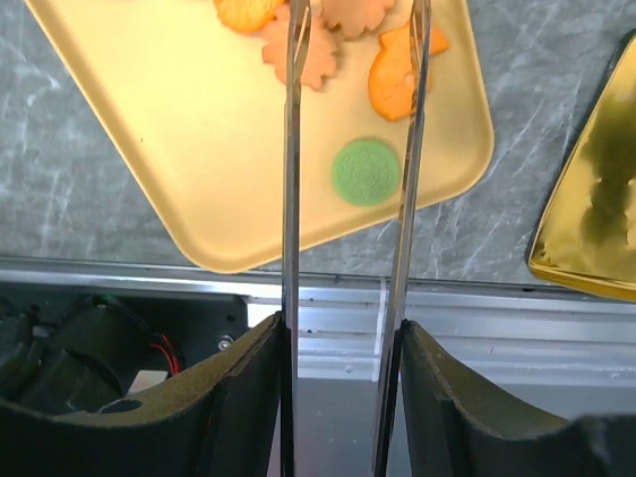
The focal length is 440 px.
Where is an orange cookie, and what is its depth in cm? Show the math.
Position in the image: (360, 22)
Edges: (324, 19), (383, 19)
Apparent size = 383 - 324 = 59 px
Real size ≈ 3.2 cm
Depth = focal length · real size / apparent size = 440 · 3.2 / 59 = 23.9 cm
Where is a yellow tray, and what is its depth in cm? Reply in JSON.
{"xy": [182, 93], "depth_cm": 26.4}
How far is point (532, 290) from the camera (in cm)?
35.4
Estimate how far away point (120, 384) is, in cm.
28.8
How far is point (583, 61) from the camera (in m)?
0.273
